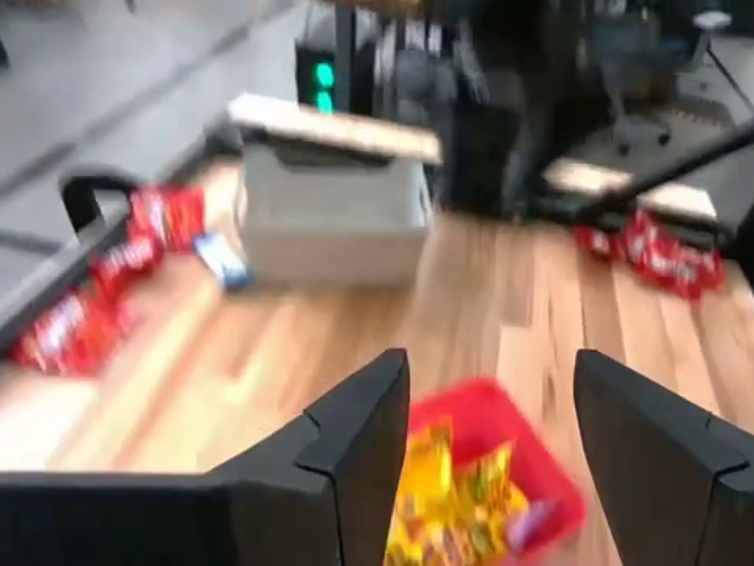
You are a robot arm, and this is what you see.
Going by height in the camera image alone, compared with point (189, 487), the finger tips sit higher.
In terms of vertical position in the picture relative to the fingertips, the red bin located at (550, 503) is further down.
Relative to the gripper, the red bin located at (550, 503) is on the right.
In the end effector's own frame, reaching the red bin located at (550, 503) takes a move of 0.059 m right, 0.207 m down and 0.184 m forward.
